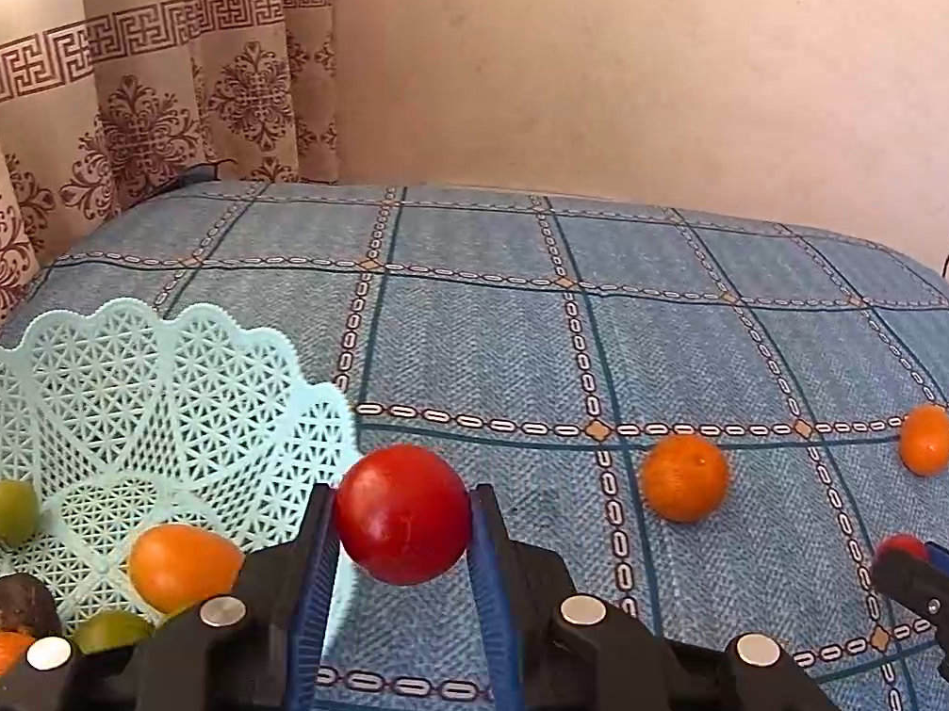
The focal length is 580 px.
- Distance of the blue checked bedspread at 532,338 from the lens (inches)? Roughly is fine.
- The depth is 13 inches.
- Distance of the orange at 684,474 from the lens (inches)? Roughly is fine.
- The depth is 8 inches.
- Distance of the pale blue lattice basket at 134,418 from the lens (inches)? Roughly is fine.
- The depth is 10 inches.
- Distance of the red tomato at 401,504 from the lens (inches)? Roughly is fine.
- The depth is 4 inches.
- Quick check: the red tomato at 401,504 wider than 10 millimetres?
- yes
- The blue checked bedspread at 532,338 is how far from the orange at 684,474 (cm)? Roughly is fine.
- ~13 centimetres
